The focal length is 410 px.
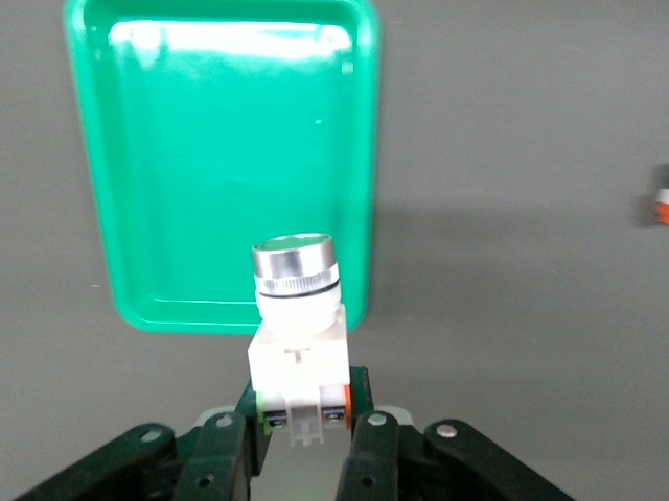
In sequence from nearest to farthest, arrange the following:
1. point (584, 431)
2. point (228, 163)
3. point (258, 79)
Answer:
point (258, 79), point (228, 163), point (584, 431)

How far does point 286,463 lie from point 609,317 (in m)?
0.439

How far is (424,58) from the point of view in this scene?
1.219 feet

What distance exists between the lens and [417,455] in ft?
0.355

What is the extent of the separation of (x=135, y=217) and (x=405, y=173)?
0.913 ft

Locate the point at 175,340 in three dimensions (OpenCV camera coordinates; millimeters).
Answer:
(-190, 100, 471)

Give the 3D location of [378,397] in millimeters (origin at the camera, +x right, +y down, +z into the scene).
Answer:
(51, 176, 499)

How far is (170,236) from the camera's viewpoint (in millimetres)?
426

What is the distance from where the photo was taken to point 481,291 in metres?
0.451

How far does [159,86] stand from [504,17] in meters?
0.322

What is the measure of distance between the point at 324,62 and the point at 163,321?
313mm

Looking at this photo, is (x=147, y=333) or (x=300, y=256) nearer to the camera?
(x=300, y=256)

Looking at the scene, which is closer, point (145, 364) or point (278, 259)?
point (278, 259)

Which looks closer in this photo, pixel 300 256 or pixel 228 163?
pixel 300 256

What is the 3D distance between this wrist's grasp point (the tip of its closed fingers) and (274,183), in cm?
28.3

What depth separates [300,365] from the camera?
0.125m

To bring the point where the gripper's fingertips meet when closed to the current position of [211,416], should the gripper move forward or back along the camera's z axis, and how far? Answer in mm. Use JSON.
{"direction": "back", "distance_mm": 43}

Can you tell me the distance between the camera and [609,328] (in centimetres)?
46.6

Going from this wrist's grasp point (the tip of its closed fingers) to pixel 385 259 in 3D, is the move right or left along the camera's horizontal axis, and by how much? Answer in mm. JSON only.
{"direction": "right", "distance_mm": 61}

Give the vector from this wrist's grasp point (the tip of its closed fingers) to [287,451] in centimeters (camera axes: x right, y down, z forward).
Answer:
(-5.5, 19.6, 36.5)

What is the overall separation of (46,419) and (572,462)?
686 millimetres

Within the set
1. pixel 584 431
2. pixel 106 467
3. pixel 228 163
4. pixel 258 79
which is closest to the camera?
pixel 106 467

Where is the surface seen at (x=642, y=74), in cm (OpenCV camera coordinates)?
(28.5, -16.9, 37.6)

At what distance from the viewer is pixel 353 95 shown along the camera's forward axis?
14.52 inches

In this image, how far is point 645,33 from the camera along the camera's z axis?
0.365m

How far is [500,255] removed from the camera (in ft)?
1.433

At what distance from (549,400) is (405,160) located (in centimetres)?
35.2
